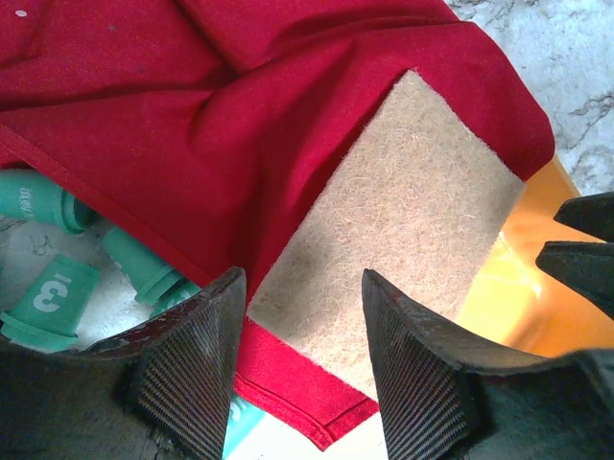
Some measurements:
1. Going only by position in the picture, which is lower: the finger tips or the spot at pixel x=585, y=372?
The spot at pixel x=585, y=372.
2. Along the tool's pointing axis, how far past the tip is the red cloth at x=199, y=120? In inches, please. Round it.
4 in forward.
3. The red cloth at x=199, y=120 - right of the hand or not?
No
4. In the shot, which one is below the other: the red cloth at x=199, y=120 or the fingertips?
The fingertips.
